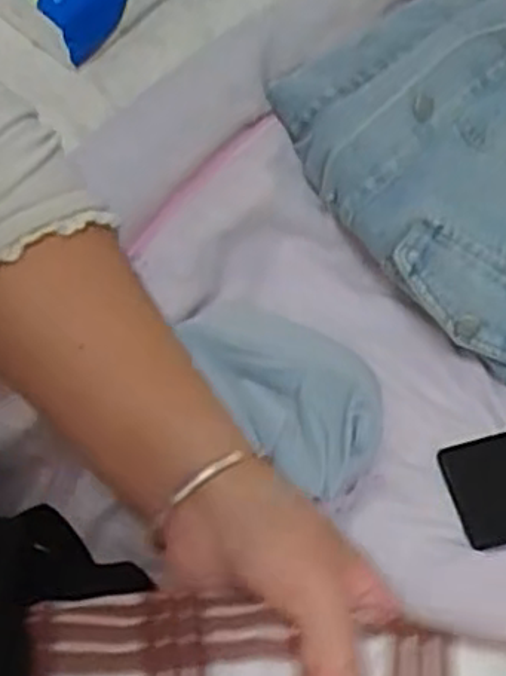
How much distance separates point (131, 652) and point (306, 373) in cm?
29.2

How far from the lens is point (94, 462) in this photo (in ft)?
1.231

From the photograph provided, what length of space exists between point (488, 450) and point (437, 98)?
0.831ft

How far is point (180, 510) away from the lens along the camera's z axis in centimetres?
35.3

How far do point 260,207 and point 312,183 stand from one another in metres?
0.048

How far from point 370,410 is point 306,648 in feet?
0.898

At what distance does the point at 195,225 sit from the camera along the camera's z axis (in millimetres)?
668

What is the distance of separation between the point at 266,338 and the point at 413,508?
15.3 cm

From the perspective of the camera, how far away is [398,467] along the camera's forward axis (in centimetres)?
64.5

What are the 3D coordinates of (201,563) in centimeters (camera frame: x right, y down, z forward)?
(-2.0, 8.7, 35.5)

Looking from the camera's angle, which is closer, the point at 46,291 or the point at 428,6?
the point at 46,291

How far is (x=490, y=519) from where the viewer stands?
614 millimetres

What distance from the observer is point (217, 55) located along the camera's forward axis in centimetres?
66.6

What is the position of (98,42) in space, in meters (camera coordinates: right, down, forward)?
(-0.108, -0.206, 0.673)

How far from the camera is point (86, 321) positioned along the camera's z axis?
36.7 cm

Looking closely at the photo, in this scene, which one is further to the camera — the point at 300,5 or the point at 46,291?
the point at 300,5

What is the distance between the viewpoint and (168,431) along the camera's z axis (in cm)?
36.4

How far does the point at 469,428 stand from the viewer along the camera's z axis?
2.126ft

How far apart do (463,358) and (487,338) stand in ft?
0.154

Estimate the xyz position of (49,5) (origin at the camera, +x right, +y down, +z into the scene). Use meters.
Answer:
(-0.138, -0.226, 0.657)
